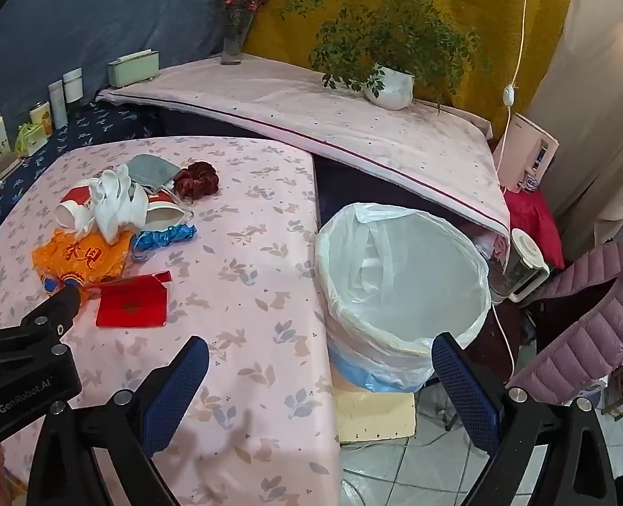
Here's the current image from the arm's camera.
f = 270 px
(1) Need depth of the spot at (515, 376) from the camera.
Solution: 0.575 m
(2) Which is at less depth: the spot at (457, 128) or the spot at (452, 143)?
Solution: The spot at (452, 143)
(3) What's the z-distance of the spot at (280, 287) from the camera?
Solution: 0.308 m
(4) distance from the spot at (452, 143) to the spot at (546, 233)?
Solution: 0.435 m
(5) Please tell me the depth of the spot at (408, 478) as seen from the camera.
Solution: 0.705 m
